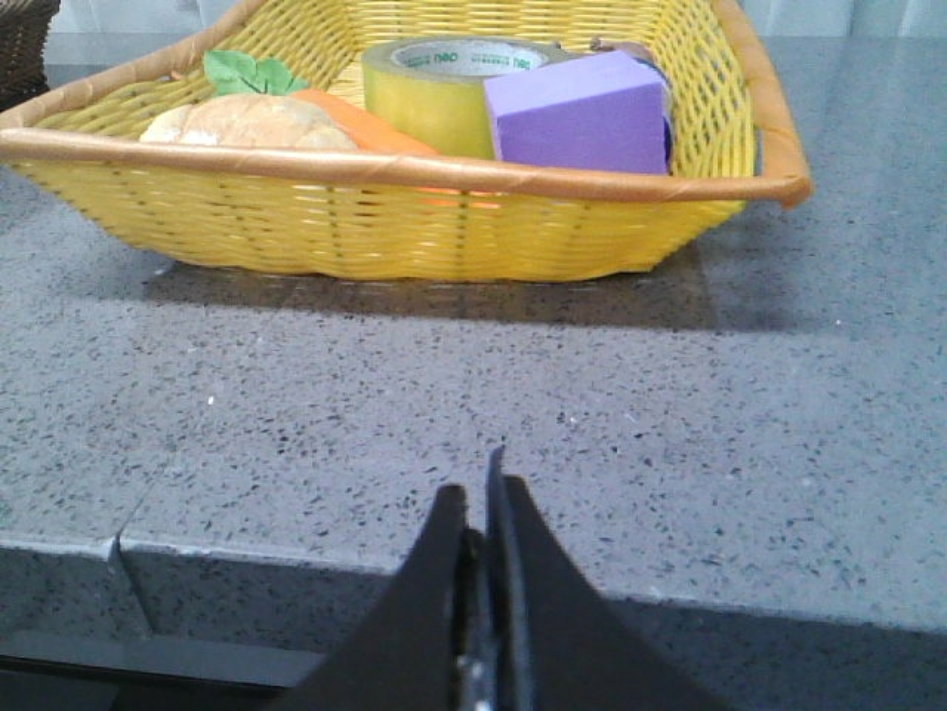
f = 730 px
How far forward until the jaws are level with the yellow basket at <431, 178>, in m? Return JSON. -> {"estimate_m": 0.140}
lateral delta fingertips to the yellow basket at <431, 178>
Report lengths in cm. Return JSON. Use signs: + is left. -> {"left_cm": 1.6}
